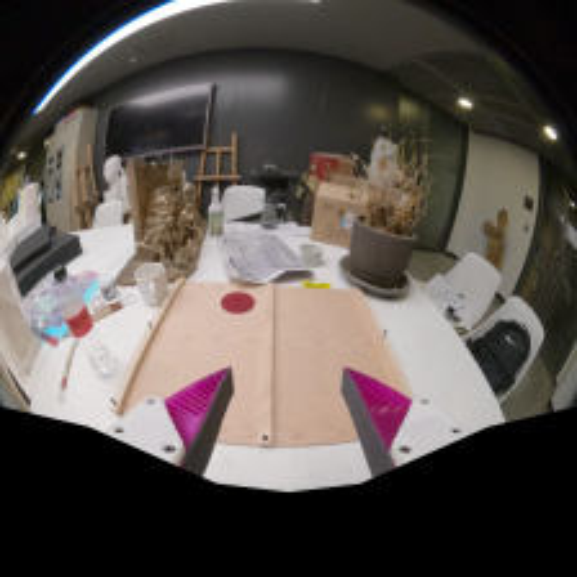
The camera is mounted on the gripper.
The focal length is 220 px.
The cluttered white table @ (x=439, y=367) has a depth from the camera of 43.3 cm.
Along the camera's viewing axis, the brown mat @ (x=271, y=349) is 44.0 cm out.
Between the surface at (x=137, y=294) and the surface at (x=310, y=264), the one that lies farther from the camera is the surface at (x=310, y=264).
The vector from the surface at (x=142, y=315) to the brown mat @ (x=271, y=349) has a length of 35.0 cm.
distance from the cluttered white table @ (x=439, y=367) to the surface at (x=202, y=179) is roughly 252.9 cm
